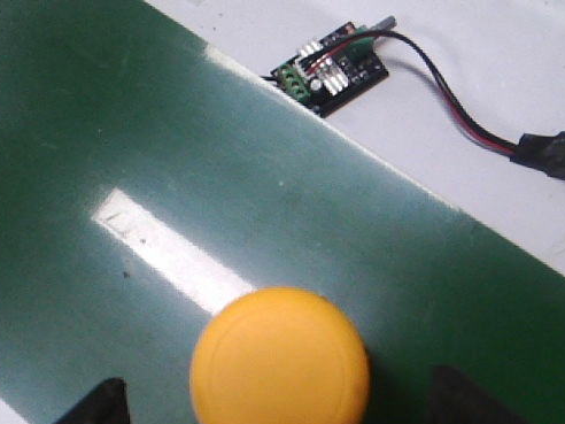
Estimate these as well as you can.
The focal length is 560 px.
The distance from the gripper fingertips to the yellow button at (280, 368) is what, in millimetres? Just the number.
12
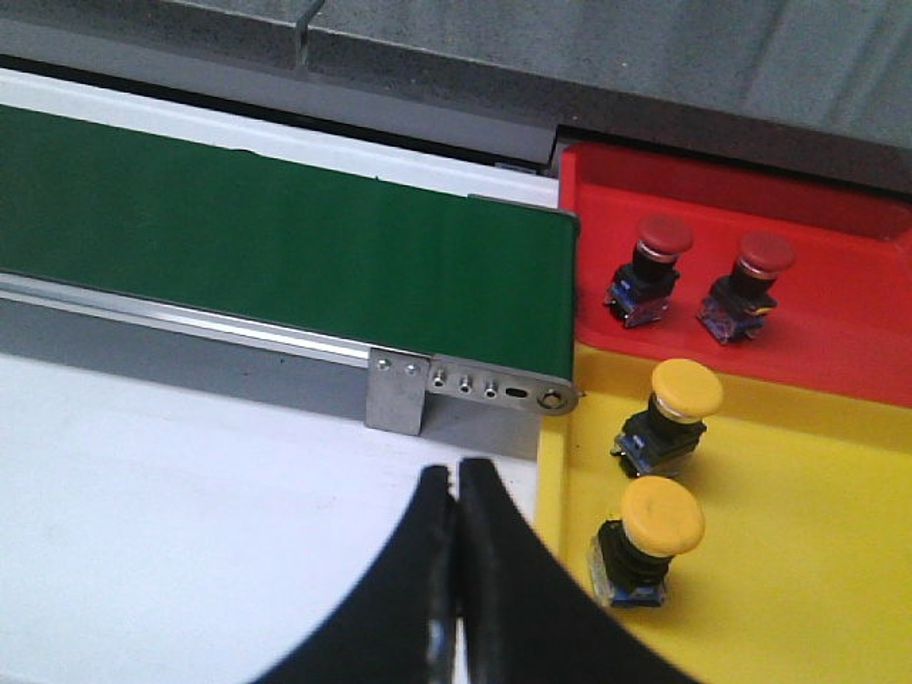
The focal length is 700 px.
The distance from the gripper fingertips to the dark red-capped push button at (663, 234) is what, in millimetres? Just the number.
377
